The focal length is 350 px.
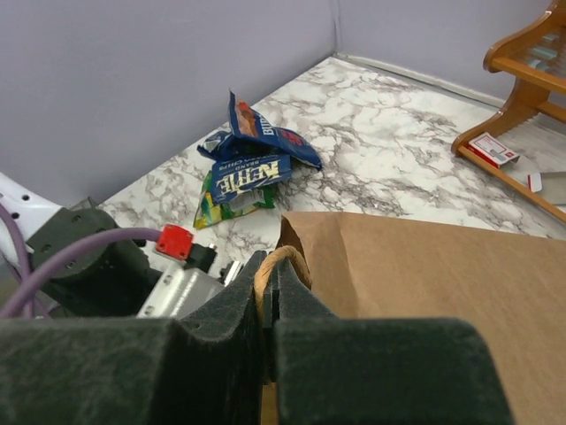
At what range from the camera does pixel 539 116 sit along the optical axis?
1.957ft

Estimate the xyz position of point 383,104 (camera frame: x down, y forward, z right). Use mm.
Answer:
(-234, 737, 210)

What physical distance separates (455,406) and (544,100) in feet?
2.38

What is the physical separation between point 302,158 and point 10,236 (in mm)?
448

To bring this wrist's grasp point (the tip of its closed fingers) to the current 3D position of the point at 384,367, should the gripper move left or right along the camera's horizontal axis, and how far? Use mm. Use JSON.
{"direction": "right", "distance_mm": 16}

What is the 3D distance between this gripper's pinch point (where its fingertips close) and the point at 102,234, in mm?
135

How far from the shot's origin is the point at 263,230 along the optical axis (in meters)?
0.60

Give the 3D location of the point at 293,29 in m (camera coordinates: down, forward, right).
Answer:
(-0.459, 0.861, 0.021)

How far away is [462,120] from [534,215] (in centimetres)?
23.8

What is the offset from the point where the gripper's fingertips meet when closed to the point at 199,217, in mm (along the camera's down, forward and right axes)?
(-12, 489, -149)

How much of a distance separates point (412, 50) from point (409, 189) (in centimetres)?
37.8

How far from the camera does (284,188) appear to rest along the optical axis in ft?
2.13

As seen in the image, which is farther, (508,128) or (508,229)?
(508,128)

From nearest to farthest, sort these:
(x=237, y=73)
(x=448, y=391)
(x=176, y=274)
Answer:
(x=448, y=391) → (x=176, y=274) → (x=237, y=73)

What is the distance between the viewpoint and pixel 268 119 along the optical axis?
811 mm

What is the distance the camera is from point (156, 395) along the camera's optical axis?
3.0 cm

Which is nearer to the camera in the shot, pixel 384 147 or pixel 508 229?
pixel 508 229

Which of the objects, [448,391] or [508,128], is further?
[508,128]

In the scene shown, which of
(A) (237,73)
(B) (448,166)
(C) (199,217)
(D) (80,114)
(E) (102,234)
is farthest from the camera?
(A) (237,73)

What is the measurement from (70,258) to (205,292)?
9.3 cm

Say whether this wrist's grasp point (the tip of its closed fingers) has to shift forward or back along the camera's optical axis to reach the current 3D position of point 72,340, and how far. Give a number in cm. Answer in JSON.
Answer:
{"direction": "back", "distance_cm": 11.6}

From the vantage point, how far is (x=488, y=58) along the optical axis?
47.1cm

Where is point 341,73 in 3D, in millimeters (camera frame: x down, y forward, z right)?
(-347, 859, 142)

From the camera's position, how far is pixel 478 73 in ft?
2.18

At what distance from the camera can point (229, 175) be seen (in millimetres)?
589

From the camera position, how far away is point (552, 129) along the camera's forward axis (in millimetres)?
571

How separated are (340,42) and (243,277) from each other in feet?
3.17
